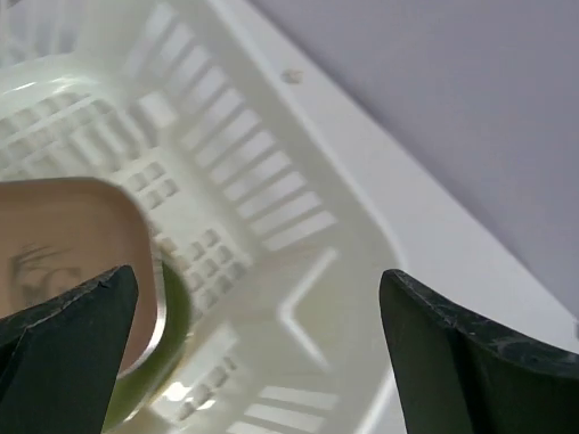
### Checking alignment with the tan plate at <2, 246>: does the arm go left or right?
left

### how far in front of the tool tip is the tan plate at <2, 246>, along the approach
roughly 76 millimetres

